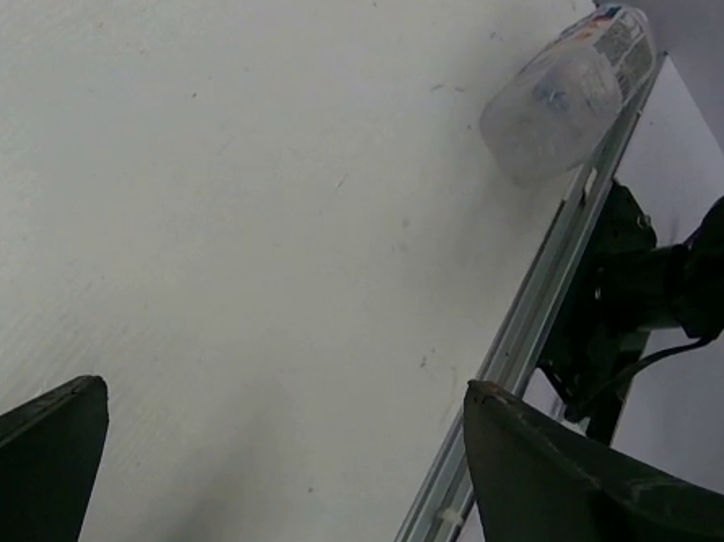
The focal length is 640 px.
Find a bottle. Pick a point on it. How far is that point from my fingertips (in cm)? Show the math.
Where the fingertips would meet: at (281, 394), depth ≈ 14.9 cm
Bottle: at (547, 121), depth ≈ 43.5 cm
Ahead = object depth − fingertip depth = 43.5 − 14.9 = 28.6 cm
Right of the fingertips ≈ 17.1 cm
Down from the fingertips ≈ -15.4 cm
Distance = √(ahead² + right² + down²) = √(28.6² + 17.1² + (-15.4)²) = 36.7 cm
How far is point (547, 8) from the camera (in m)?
0.516
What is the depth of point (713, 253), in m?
0.402
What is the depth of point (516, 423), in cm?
11.2
